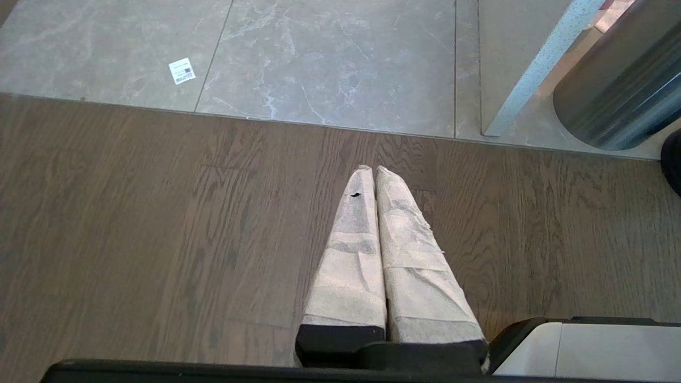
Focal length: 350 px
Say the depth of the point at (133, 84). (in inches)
34.4 inches
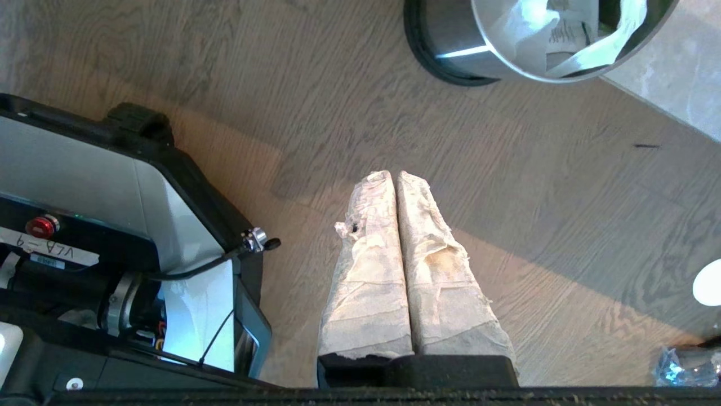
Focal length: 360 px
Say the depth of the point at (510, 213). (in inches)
28.6 inches
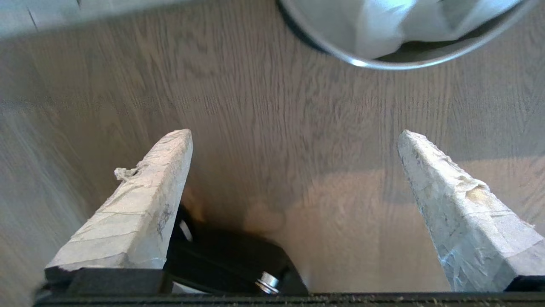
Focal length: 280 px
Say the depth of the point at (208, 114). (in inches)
21.8 inches
